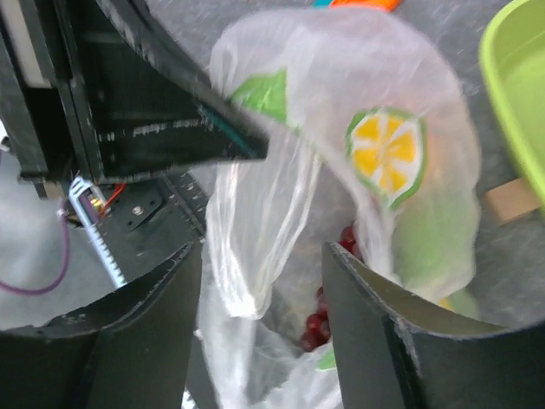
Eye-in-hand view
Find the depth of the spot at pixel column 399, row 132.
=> 183 millimeters
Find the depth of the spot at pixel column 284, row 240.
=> 197 millimeters
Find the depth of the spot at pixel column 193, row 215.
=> 465 millimeters
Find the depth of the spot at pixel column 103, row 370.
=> 60 millimeters
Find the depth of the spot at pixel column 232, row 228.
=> 194 millimeters
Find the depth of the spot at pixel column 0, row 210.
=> 570 millimeters
